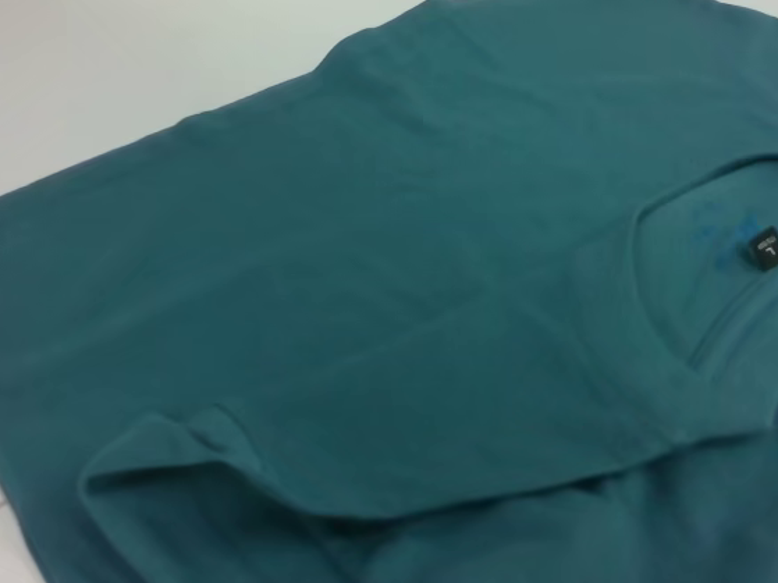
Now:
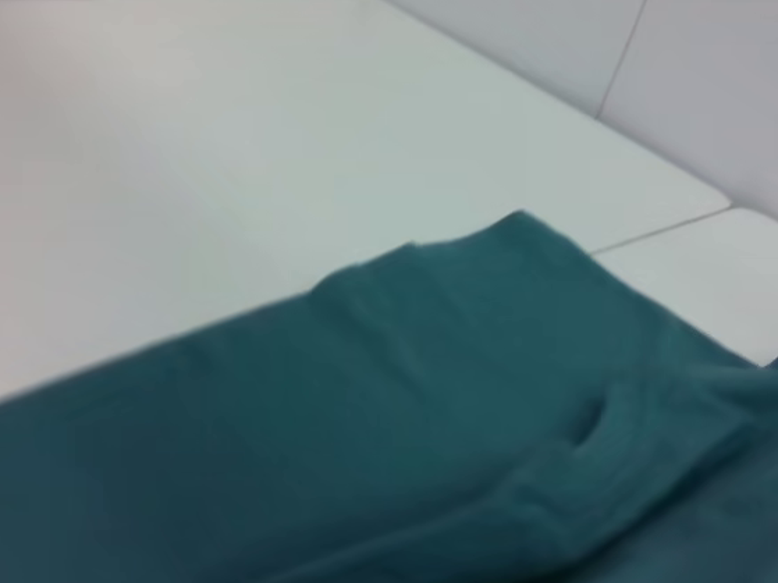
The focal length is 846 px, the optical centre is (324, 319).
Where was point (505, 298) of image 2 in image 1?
[735, 111]
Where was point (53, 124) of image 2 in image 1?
[133, 46]
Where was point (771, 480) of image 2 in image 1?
out of view
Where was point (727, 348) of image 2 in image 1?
out of view
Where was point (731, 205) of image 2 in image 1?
out of view
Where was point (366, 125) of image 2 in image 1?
out of view
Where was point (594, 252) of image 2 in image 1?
out of view
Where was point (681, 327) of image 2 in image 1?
out of view
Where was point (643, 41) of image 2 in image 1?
out of view
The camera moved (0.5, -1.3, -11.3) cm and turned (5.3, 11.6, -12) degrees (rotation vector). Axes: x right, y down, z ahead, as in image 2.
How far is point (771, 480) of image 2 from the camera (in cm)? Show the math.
Match in image 1: out of view, so can't triangulate
Depth by eye ≈ 49.8 cm
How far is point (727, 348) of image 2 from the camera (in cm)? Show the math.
Match in image 1: out of view, so can't triangulate
Depth by eye ≈ 62.0 cm
